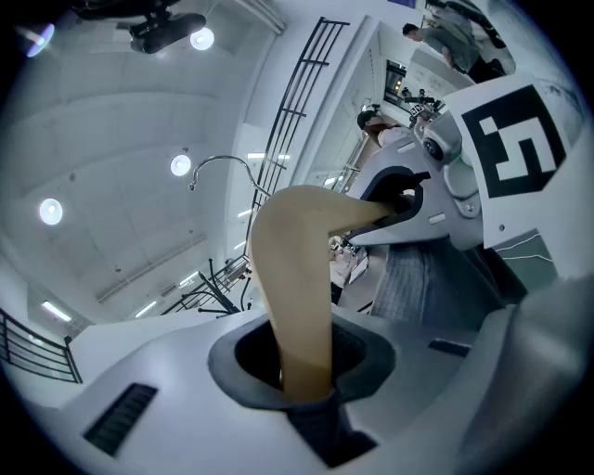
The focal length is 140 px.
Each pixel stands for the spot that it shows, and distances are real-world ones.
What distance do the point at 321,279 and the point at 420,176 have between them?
12.3cm

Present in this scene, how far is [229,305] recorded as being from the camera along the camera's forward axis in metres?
0.705

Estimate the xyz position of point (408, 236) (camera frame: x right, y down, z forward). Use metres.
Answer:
(0.100, -0.001, 0.107)

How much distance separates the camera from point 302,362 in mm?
73

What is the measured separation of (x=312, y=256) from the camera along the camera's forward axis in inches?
3.40

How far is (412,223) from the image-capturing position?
0.102 meters

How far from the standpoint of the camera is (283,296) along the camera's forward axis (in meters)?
0.077

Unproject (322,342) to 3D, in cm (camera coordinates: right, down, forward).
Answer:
(1.6, 6.6, 7.4)

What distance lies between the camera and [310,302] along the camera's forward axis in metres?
0.077

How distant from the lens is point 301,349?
7.4cm

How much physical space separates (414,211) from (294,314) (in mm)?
126

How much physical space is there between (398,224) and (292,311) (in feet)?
0.383

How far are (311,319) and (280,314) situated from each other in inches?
0.72

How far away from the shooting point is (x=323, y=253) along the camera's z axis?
0.087 metres
